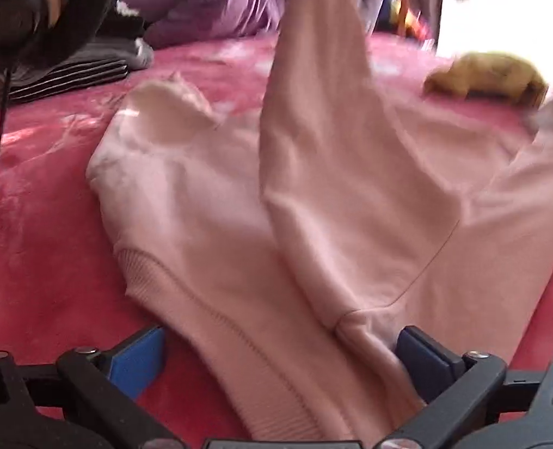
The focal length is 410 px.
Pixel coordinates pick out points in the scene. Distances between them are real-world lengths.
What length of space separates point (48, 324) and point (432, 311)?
171 mm

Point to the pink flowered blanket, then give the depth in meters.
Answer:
(15, 216), 0.233 meters

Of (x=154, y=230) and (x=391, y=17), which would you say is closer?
(x=154, y=230)

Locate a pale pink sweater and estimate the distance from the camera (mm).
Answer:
(396, 205), 215 mm

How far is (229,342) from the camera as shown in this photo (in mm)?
151

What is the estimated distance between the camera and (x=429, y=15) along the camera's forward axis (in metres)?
1.858

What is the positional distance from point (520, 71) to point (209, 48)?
552 millimetres

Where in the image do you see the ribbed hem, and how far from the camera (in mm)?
[244, 358], 144 mm

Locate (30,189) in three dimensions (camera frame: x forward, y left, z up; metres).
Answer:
(0.263, 0.184, 0.028)

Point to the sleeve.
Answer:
(320, 86)

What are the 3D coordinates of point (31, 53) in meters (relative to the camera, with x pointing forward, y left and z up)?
(0.130, 0.098, 0.069)

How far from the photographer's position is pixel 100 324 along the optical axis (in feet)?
0.524

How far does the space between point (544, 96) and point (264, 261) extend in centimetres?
46.4

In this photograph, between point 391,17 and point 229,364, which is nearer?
point 229,364

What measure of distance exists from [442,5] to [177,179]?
212.0 centimetres

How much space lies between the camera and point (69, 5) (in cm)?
12.5

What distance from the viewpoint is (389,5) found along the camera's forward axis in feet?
4.630

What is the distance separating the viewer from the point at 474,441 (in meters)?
0.055

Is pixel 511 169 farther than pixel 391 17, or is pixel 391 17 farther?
pixel 391 17

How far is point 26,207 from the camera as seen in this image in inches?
9.55

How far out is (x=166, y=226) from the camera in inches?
8.45
